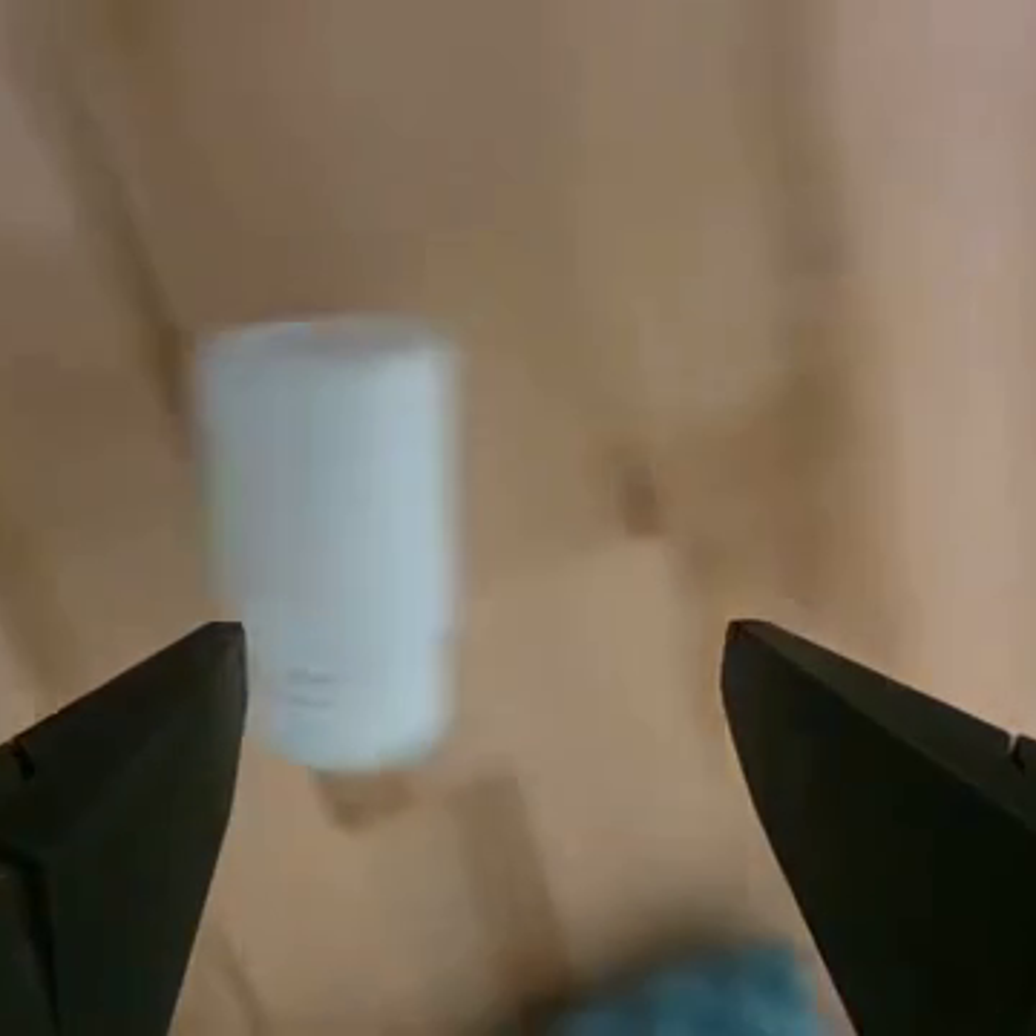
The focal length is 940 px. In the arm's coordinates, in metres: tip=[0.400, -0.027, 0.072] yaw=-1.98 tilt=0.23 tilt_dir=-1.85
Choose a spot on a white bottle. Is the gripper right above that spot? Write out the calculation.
White bottle: at (326, 392)
Spot straight below the gripper: (412, 528)
Error right in the image ≈ -0.015 m
Error up in the image ≈ 0.024 m
Image right, in the arm's axes = (cos(yaw), sin(yaw)) = (cos(-1.98), sin(-1.98)) = (-0.398, -0.917)
Image up, in the arm's axes = (-sin(yaw), cos(yaw)) = (0.917, -0.398)
Move = error right · image right + error up · image up = -0.015 · (-0.398, -0.917) + 0.024 · (0.917, -0.398) = (0.028, 0.004) m
New position = tip + move = (0.400, -0.027) + (0.028, 0.004) = (0.428, -0.023) m
Length of the move = √(0.028² + 0.004²) = 0.028 m
Lined up (within 0.02 m)? 0.028 ≥ 0.02, so no
